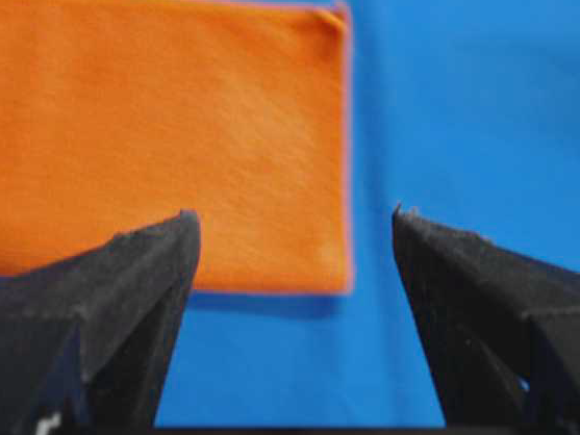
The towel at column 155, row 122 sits 319 mm from the camera.
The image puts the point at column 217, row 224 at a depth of 301 mm.
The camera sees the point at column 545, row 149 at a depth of 347 mm.
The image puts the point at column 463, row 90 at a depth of 350 mm.
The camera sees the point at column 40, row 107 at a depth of 314 mm.
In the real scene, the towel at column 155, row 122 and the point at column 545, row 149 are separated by 200 mm, point to point.
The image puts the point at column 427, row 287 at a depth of 135 mm.
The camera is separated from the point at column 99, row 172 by 309 mm.
